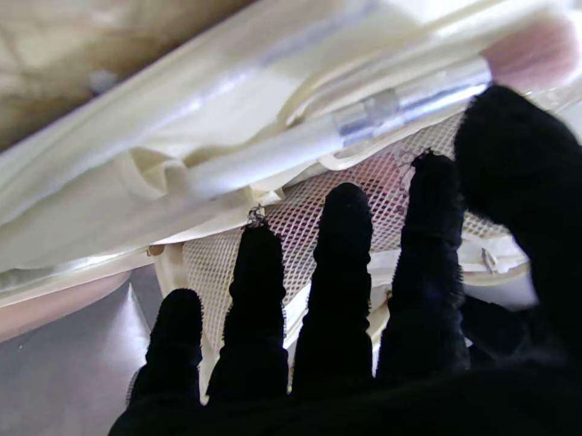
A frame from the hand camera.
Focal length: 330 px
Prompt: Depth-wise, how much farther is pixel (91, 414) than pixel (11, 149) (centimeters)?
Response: 27.7

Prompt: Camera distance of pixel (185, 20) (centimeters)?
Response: 6.3

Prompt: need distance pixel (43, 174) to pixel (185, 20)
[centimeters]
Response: 4.8

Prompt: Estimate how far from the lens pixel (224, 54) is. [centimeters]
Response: 6.7

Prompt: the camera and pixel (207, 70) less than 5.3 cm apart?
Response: no

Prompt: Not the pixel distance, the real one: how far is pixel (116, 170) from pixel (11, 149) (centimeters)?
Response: 2.1

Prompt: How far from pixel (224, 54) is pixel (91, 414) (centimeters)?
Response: 42.0

